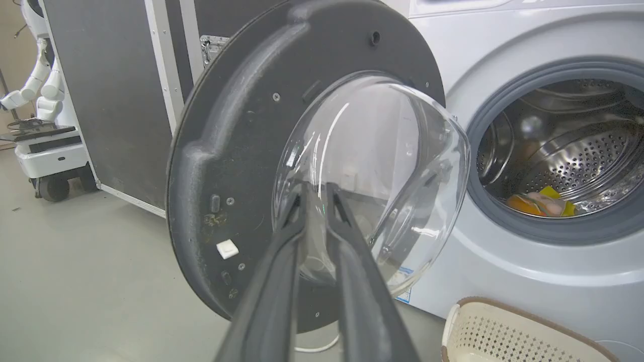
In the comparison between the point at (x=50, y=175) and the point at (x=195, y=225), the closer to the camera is the point at (x=195, y=225).
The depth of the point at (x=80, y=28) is 844 millimeters.
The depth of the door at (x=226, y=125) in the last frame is 214 millimeters.
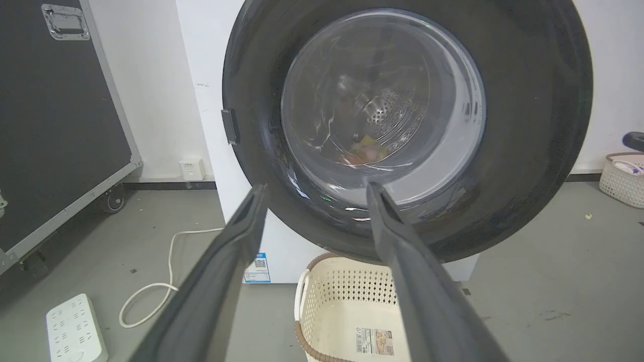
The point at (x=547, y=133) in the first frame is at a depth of 706 millimeters.
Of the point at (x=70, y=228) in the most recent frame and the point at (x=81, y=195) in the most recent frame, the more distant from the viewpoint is the point at (x=70, y=228) in the most recent frame.
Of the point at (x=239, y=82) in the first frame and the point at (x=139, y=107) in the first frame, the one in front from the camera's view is the point at (x=239, y=82) in the first frame.
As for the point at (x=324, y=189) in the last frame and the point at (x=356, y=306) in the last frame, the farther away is the point at (x=356, y=306) in the last frame.
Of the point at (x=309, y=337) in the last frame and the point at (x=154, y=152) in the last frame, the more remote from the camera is the point at (x=154, y=152) in the last frame.
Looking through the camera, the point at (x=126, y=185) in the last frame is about 1188 millimeters away.
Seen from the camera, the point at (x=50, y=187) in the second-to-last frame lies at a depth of 1499 millimeters.
